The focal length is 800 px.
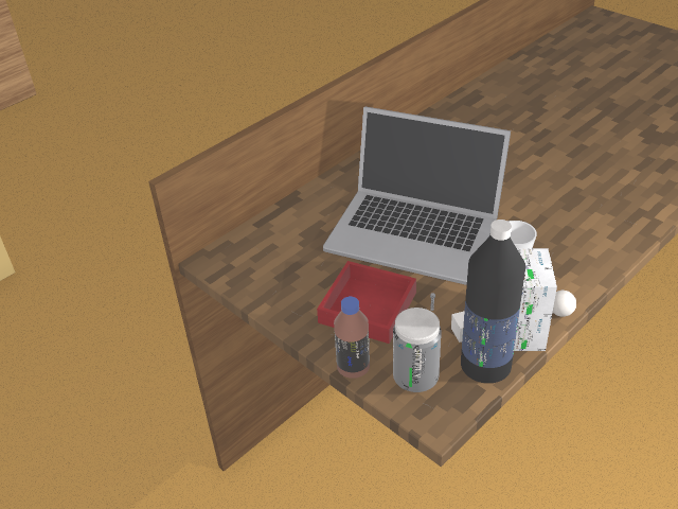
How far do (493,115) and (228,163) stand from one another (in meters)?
0.748

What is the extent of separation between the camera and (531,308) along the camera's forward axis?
1361 mm

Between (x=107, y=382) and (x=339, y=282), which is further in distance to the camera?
(x=107, y=382)

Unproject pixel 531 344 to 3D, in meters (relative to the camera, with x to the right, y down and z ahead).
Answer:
(0.338, 0.157, 1.418)

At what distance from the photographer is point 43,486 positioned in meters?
2.115

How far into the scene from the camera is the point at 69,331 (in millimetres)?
2545

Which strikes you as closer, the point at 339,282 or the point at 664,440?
the point at 339,282

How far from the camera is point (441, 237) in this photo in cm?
165.8

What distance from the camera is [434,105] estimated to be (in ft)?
6.811

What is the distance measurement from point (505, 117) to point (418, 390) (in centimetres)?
91.5

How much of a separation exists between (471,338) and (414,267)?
0.965 ft

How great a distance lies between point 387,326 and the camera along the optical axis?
144.1 cm

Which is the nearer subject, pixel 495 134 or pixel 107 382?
pixel 495 134

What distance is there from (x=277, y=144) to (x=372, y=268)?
1.188 feet

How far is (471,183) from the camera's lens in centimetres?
168.5

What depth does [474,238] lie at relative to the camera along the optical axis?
65.00 inches

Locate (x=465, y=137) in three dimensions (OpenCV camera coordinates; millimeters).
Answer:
(259, -239, 1649)
